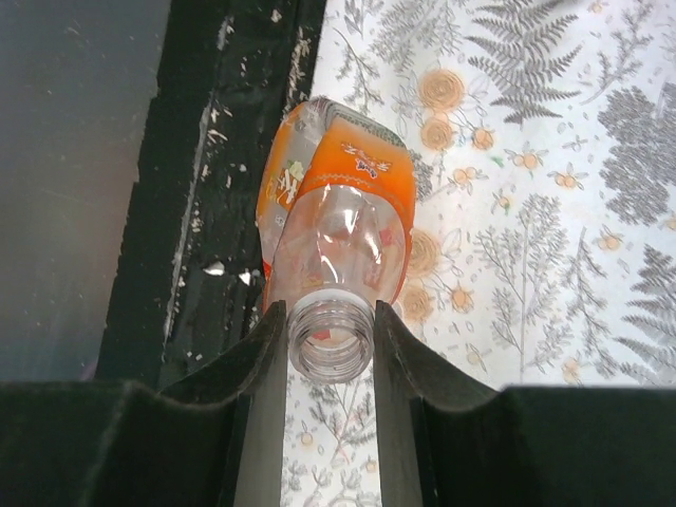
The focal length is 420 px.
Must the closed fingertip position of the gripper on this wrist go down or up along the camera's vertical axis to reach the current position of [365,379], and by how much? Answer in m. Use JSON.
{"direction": "down", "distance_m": 0.079}

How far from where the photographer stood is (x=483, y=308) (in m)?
0.338

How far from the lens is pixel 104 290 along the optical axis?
356 millimetres

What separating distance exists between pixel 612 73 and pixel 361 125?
307mm

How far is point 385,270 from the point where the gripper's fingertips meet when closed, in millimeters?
25

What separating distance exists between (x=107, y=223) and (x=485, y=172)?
13.07 inches

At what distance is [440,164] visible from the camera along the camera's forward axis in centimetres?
35.5

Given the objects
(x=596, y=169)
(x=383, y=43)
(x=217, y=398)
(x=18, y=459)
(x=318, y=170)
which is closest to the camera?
(x=18, y=459)

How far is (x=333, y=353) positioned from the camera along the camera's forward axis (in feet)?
0.433

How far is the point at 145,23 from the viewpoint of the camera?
388 mm

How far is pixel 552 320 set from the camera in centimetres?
33.4

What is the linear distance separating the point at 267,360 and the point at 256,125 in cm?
32.0

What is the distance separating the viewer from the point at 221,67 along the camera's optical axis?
0.380 m

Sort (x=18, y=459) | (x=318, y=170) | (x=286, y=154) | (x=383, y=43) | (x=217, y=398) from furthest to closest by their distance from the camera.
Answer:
(x=383, y=43) → (x=286, y=154) → (x=318, y=170) → (x=217, y=398) → (x=18, y=459)

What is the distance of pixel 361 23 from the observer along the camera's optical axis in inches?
14.79

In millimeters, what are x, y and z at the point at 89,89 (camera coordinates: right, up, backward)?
(-232, 157, -382)

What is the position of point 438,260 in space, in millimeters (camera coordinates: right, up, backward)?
(83, -2, -344)

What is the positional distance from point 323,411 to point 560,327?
0.664 ft

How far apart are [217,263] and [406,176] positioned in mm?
231

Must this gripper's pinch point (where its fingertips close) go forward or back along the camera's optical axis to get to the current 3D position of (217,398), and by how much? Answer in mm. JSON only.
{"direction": "back", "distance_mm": 80}

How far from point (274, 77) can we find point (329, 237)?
0.285 metres

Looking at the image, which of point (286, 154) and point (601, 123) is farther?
point (601, 123)

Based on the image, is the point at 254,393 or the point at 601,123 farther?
the point at 601,123

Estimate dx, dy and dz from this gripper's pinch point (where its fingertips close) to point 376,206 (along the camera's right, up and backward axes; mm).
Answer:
(16, 39, -7)

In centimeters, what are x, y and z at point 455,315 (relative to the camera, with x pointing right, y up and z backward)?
(9.6, -4.6, -33.8)

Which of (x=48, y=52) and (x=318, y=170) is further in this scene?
(x=48, y=52)

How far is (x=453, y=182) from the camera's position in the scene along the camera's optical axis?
35.2 centimetres
